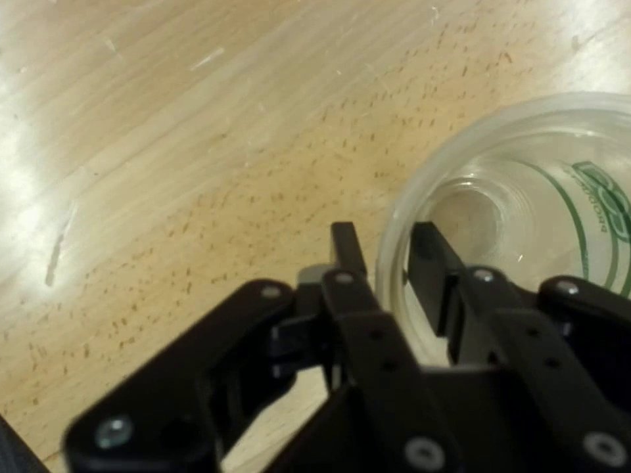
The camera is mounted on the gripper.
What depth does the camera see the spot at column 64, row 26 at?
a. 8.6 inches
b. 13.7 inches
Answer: a
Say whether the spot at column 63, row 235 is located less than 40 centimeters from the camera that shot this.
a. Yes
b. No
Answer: a
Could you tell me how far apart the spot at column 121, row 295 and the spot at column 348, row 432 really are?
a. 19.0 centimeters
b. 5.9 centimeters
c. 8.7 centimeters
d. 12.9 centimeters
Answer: a
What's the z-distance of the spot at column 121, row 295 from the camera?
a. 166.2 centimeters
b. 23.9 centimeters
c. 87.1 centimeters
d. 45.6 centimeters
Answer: b
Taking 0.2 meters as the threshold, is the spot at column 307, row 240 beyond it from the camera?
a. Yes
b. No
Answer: a
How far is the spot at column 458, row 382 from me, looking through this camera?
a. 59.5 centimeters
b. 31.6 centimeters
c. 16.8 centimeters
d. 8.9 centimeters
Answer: d
